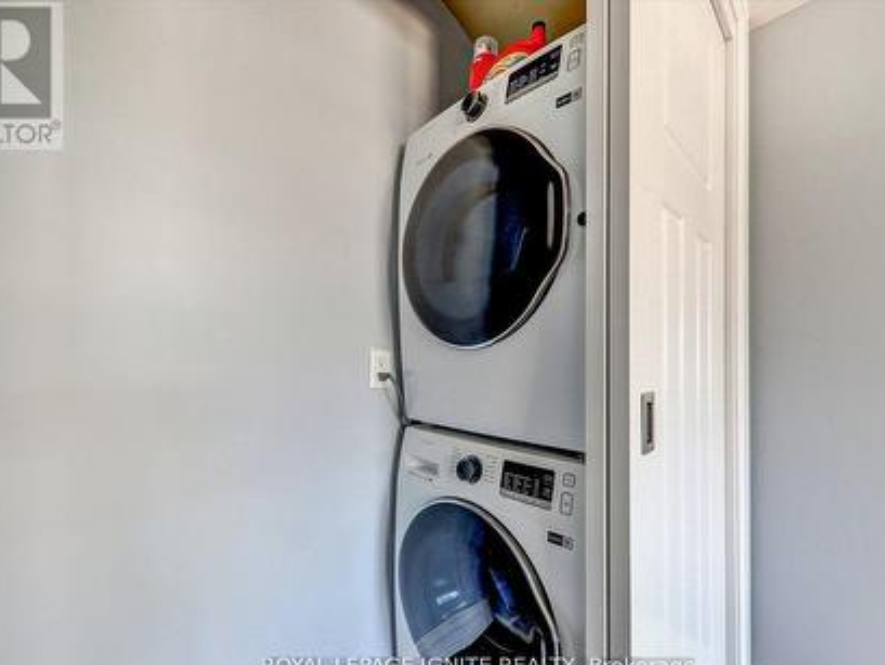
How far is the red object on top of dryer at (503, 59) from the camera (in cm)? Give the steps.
Edges: (468, 75), (546, 26)
Actual size ≈ 24.9 cm
Size in the image = √((546 - 468)² + (75 - 26)²) = 92 px
Focal length ≈ 420 px
Depth = focal length × actual size / size in the image = 420 × 24.9 / 92 = 113.7 cm
